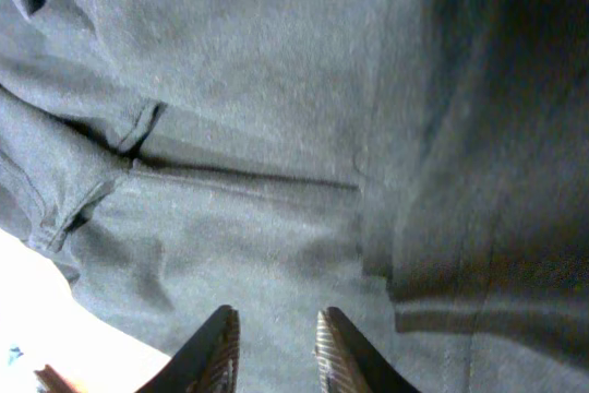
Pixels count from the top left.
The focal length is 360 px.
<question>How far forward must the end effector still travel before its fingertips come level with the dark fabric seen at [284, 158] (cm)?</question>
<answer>3.6 cm</answer>
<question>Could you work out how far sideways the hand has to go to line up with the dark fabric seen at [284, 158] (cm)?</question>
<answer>0.2 cm to the right</answer>
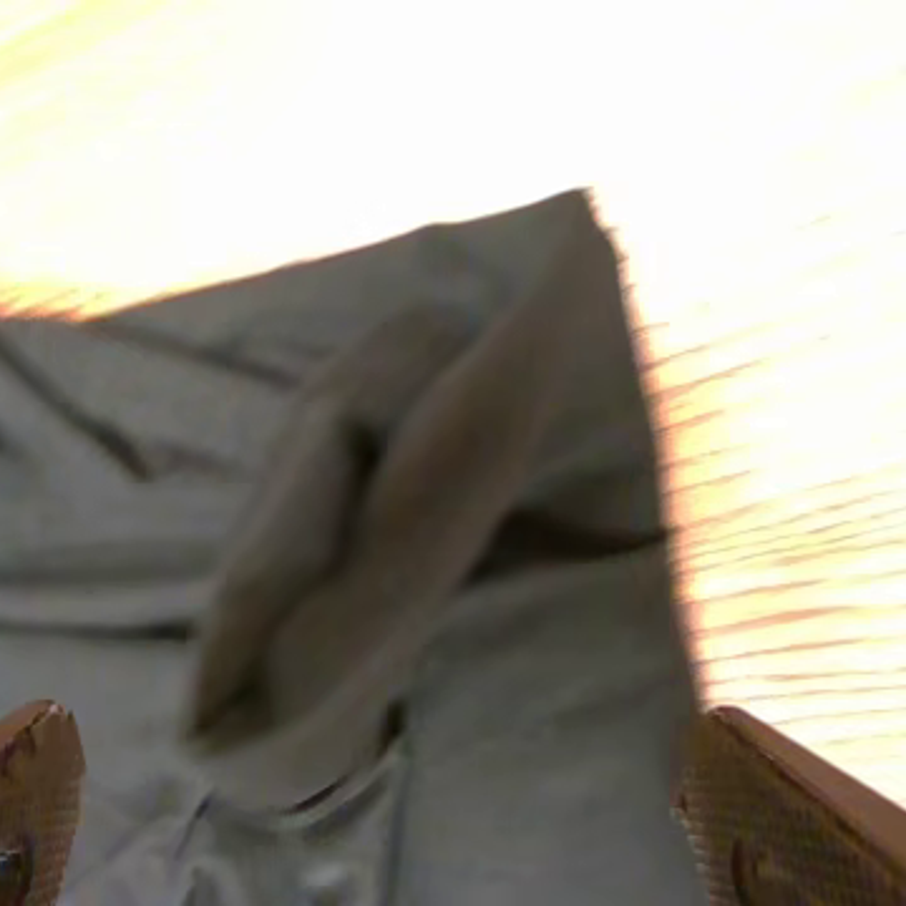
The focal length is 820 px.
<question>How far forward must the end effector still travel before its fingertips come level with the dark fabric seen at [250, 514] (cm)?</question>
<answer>14.5 cm</answer>
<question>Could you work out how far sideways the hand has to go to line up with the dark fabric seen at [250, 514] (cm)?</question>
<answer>4.0 cm to the left</answer>
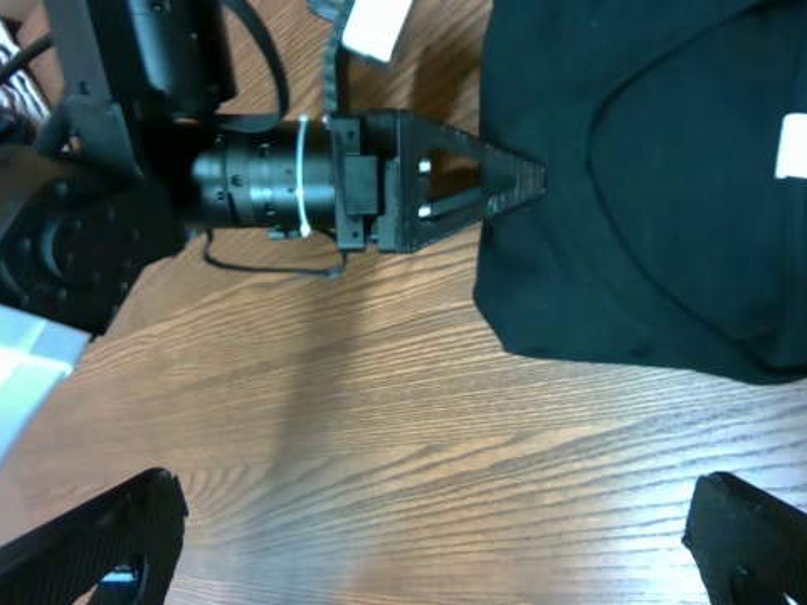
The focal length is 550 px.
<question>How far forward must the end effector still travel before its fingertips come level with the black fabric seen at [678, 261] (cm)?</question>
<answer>18.7 cm</answer>
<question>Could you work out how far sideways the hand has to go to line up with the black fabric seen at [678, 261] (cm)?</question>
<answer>12.1 cm to the right</answer>
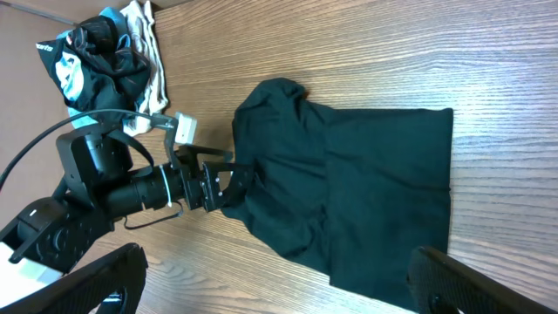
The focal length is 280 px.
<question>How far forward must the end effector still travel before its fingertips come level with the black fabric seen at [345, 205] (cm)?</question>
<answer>25.5 cm</answer>
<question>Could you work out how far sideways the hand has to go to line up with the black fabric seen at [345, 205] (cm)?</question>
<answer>9.3 cm to the right</answer>
